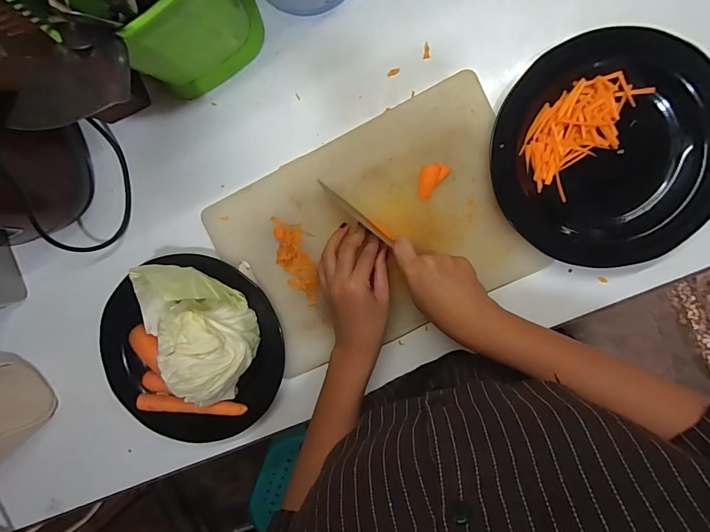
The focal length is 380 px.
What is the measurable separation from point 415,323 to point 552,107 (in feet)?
0.895

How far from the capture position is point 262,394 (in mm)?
465

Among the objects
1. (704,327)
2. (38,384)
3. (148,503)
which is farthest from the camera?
(148,503)

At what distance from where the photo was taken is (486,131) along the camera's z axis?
16.16 inches

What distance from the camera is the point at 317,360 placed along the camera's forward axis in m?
0.477

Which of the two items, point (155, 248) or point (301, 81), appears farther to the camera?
point (155, 248)

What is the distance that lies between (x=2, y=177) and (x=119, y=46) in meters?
0.179

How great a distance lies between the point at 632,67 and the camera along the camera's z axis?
382 mm

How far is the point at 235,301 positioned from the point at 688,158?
0.495 m

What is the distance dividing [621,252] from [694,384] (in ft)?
4.302

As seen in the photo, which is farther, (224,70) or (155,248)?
(155,248)

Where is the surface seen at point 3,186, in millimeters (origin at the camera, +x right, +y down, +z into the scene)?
(-328, -74, 358)

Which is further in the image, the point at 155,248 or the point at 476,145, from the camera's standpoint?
the point at 155,248

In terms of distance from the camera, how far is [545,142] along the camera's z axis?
402mm

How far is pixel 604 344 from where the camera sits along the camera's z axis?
1318mm

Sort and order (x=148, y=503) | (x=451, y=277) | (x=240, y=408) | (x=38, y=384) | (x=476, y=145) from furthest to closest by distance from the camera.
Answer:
(x=148, y=503), (x=38, y=384), (x=240, y=408), (x=476, y=145), (x=451, y=277)

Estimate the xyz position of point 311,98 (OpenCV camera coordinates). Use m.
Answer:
(-0.050, -0.191, 0.439)

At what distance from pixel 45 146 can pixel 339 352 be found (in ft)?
1.287

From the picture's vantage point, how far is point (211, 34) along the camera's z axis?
38.0cm

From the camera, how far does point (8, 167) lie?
360 millimetres

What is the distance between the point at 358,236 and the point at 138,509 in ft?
5.619

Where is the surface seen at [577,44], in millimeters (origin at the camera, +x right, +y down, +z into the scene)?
(217, -215, 374)

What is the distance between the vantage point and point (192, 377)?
40.6 centimetres
